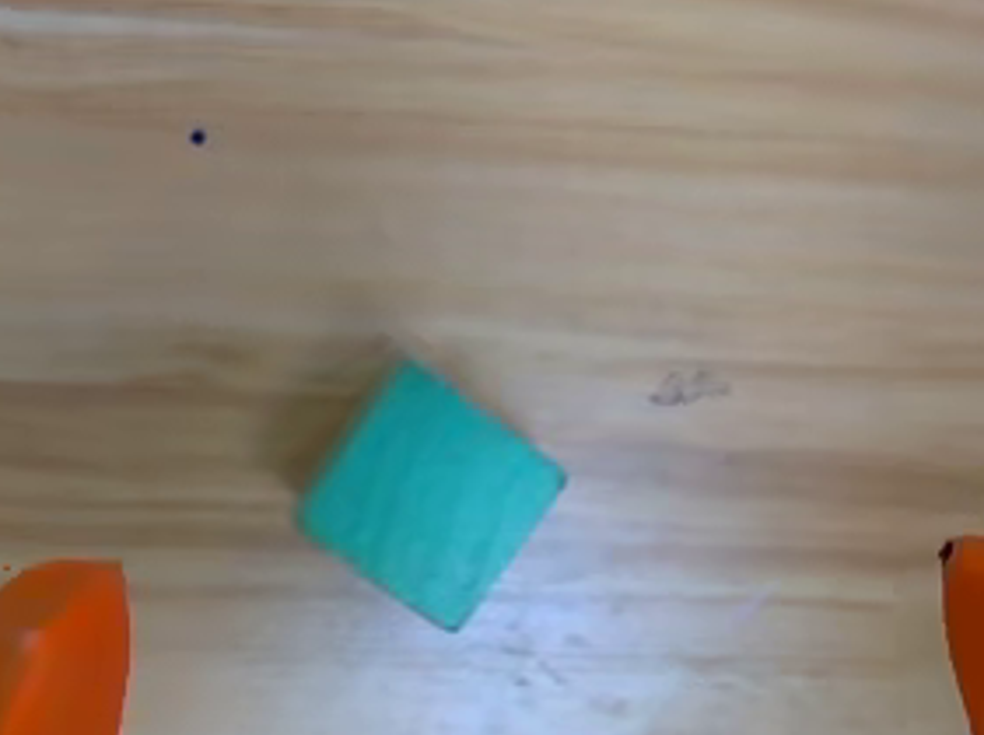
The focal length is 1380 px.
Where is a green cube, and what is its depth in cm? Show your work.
Pixel: (432, 495)
Edge pixels: (347, 439), (513, 555)
Span in pixels = √((513 - 347)² + (555 - 439)²) = 203 px
Actual span ≈ 4.0 cm
Depth = focal length · actual span / span in pixels = 1380 · 4.0 / 203 = 27.2 cm
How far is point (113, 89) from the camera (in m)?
0.292
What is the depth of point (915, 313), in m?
0.317
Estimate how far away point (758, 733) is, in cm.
33.0
